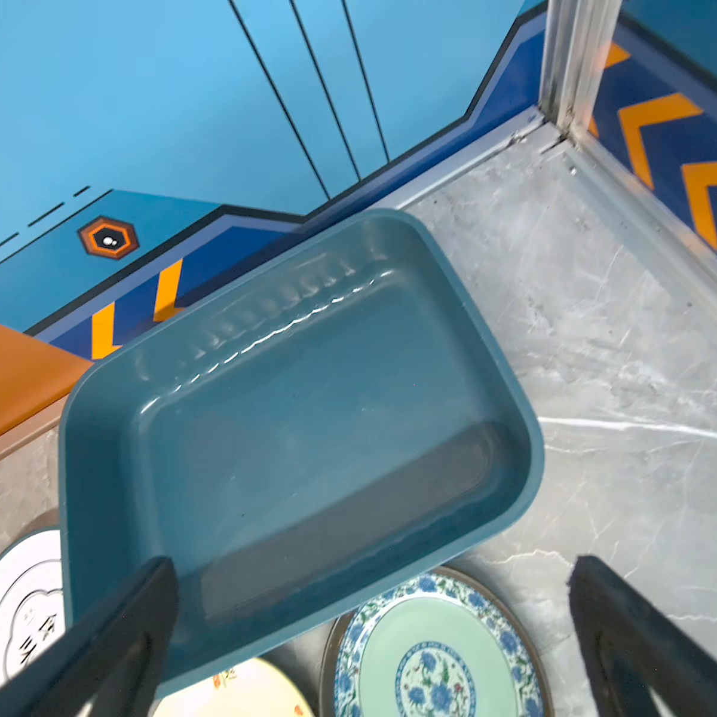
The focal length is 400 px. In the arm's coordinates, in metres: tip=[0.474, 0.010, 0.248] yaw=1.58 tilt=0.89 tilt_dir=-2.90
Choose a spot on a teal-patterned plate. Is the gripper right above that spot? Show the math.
Teal-patterned plate: pixel (430, 653)
Where the gripper would land: (444, 544)
Offset right in the picture ≈ -0.024 m
Offset up in the picture ≈ -0.069 m
Picture right, in the arm's axes = (cos(yaw), sin(yaw)) = (cos(1.58), sin(1.58)) = (-0.009, 1.000)
Picture up, in the arm's axes = (-sin(yaw), cos(yaw)) = (-1.000, -0.009)
Move = offset right · picture right + offset up · picture up = -0.024 · (-0.009, 1.000) + (-0.069) · (-1.000, -0.009) = (0.069, -0.023) m
Target = tip + move = (0.474, 0.010) + (0.069, -0.023) = (0.543, -0.013) m
Length of the move = √(0.069² + (-0.023)²) = 0.073 m
Lined up (within 0.02 m)? 0.073 ≥ 0.02, so no
